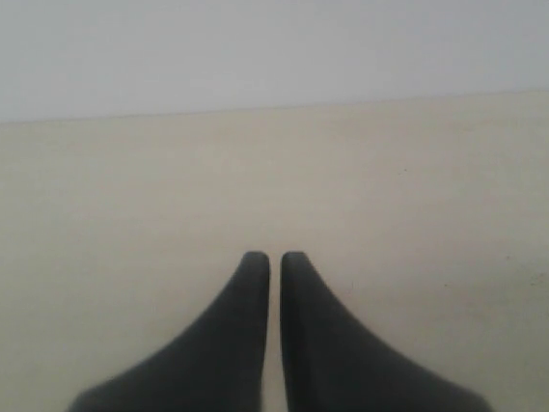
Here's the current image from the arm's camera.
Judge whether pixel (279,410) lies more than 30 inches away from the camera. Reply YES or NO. NO
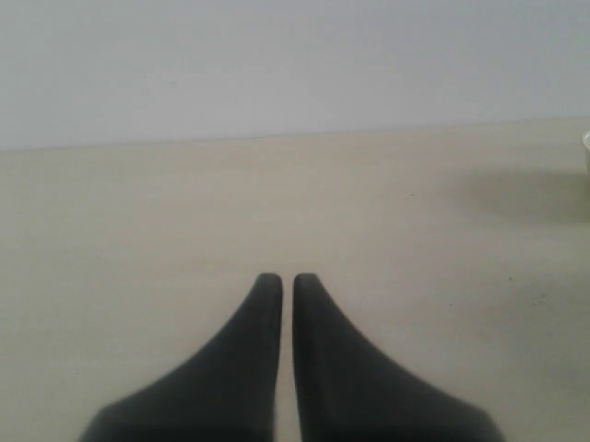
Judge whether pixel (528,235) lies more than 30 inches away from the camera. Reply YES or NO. NO
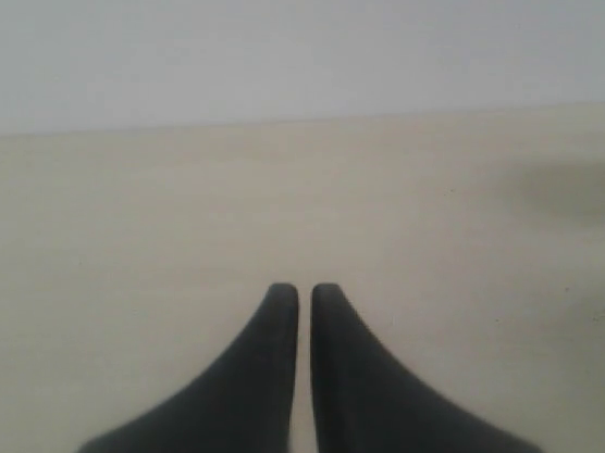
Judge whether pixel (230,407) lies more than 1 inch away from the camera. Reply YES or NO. YES
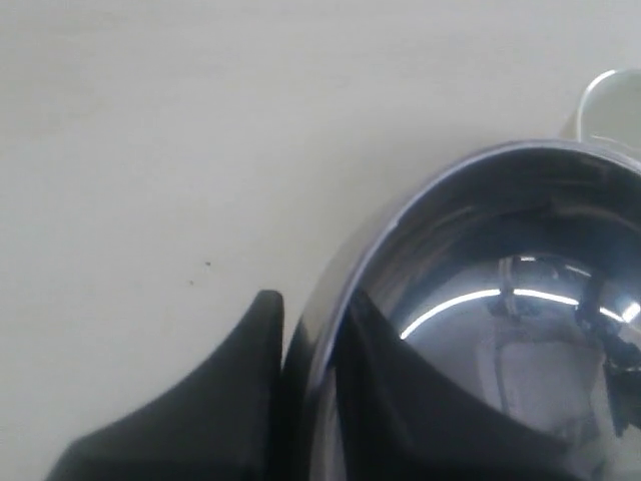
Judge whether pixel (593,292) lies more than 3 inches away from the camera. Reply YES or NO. YES
